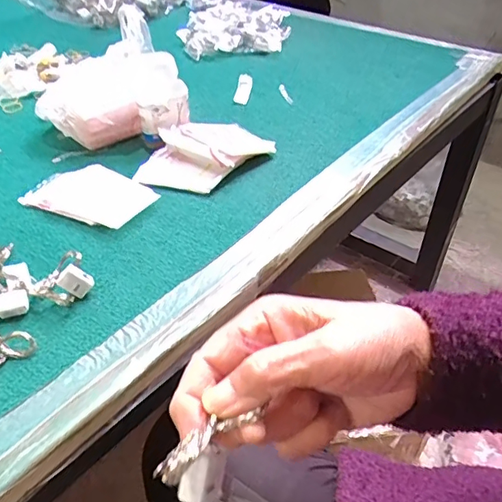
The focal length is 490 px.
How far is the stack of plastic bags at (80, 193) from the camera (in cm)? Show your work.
Endpoints: (17, 200), (159, 195)
Actual size ≈ 16.2 cm
Size in the image = sqrt((159 - 17)^2 + (200 - 195)^2) = 142 px
Depth = focal length * actual size / size in the image = 490 * 16.2 / 142 = 55.9 cm
